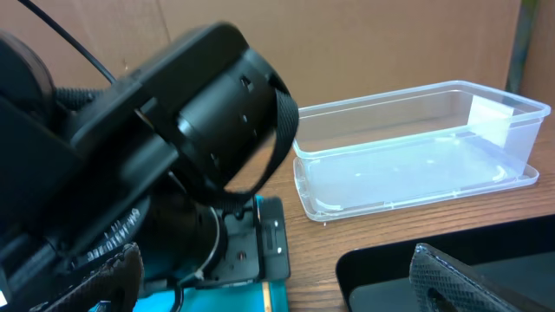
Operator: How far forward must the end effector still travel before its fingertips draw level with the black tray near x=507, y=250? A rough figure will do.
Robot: 14 cm
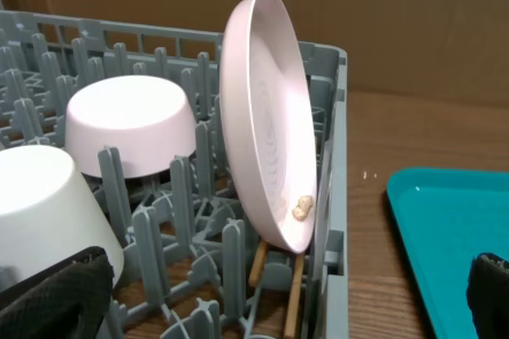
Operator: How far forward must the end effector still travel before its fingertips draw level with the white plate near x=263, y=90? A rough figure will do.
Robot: 22 cm
